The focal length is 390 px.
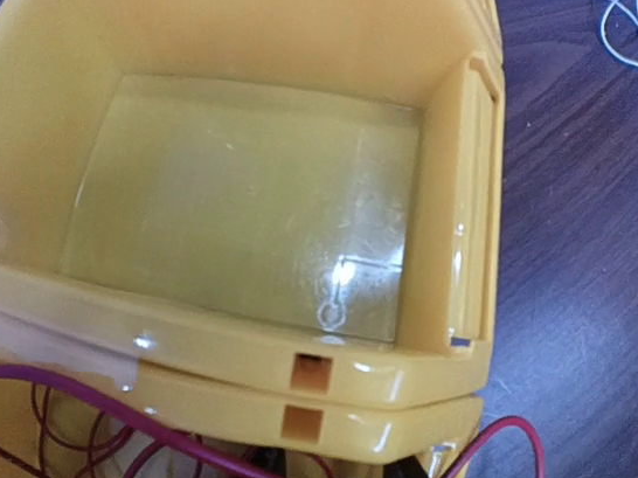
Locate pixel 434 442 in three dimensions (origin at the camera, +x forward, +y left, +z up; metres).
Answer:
(0.080, -0.027, -0.047)

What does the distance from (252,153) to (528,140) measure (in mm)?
127

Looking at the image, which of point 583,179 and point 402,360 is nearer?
point 402,360

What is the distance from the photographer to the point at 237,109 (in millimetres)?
162

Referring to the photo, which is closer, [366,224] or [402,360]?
[402,360]

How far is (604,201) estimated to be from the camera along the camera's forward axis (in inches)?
6.26

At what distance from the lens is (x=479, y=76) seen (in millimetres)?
123

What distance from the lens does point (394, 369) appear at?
0.222 feet

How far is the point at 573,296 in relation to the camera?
14.9cm

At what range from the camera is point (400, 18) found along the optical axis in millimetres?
115

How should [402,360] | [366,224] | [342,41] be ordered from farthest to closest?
1. [366,224]
2. [342,41]
3. [402,360]

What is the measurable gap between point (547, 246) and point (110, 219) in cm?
19.0

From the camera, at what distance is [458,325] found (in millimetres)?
104

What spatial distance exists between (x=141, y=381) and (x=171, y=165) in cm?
11.1

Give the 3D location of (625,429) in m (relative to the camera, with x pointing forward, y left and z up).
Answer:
(0.134, -0.149, -0.091)

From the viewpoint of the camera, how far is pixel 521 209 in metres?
0.16

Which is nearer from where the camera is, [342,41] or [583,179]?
[342,41]

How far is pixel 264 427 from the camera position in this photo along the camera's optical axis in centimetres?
6.5

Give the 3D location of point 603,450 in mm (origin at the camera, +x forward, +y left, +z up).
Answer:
(133, -134, -99)

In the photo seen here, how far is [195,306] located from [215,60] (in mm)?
103

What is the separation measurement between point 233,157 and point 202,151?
0.01 m

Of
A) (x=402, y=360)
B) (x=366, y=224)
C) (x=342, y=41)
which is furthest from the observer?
(x=366, y=224)

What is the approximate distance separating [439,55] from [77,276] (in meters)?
0.17
